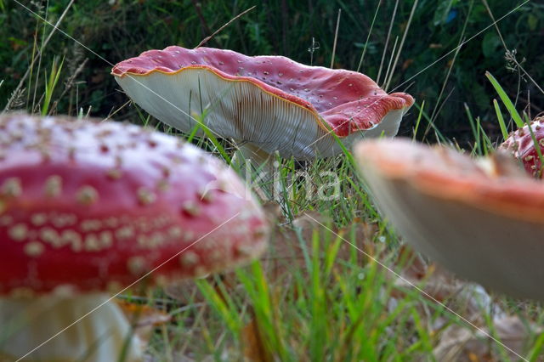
- which one is more distant the upturned mushroom cap seen at (263, 99) or the spot at (83, 195)
- the upturned mushroom cap seen at (263, 99)
- The pink mushroom cap edge seen at (282, 82): how much farther than the spot at (453, 187) in cm? A rough figure will do.
- roughly 26cm
- the spot at (286, 234) or the spot at (371, 294) nearer to camera
- the spot at (371, 294)
- The upturned mushroom cap seen at (263, 99) and the spot at (286, 234): distance in cm? A rough figure will do.
- roughly 12cm
- Between the pink mushroom cap edge seen at (282, 82) and the spot at (453, 187), what's the distance in cm? A rough figure will do.
- roughly 27cm
- Work out how far the spot at (83, 195) is from the spot at (371, 294). (Unit: cm) A rough figure will do.
- roughly 9cm
